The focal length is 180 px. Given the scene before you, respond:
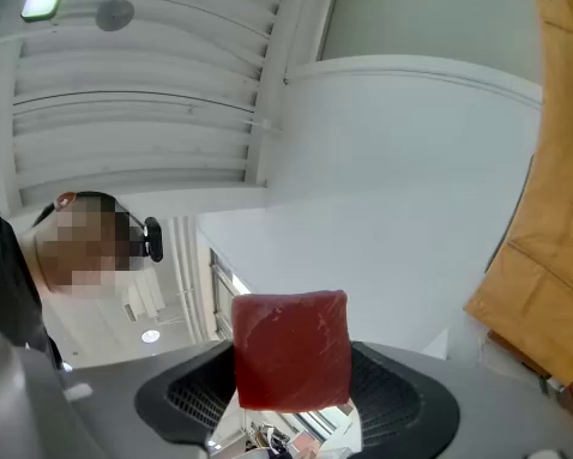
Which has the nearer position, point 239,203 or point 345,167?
point 345,167

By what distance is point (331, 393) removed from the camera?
0.065 metres

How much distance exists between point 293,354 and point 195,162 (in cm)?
169.9

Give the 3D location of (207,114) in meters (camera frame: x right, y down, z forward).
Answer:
(-0.652, -0.972, 1.351)

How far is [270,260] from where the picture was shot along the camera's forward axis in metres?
1.862

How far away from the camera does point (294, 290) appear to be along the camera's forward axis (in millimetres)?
1639

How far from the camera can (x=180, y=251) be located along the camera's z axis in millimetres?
3836

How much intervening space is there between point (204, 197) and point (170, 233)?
9.718 feet

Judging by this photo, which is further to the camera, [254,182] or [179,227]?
[179,227]

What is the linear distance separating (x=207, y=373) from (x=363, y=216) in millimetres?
1165

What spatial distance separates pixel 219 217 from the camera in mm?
2660

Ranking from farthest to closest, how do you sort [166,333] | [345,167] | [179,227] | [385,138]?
[166,333] → [179,227] → [345,167] → [385,138]

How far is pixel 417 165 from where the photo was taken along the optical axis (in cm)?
82.7

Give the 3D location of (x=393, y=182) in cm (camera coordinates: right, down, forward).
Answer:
(60.6, -28.1, 93.4)

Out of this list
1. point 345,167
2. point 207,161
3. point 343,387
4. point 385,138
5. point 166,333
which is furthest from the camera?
point 166,333

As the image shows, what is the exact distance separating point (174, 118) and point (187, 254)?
3439 millimetres

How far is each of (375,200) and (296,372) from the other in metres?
1.121

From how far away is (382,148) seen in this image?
955 mm

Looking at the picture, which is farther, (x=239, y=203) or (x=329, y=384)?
(x=239, y=203)

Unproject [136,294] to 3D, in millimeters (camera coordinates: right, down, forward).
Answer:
(-3986, 1571, 3786)

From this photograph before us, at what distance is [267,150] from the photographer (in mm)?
1642

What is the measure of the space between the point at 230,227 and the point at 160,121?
1.532m

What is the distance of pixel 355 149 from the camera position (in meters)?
1.083
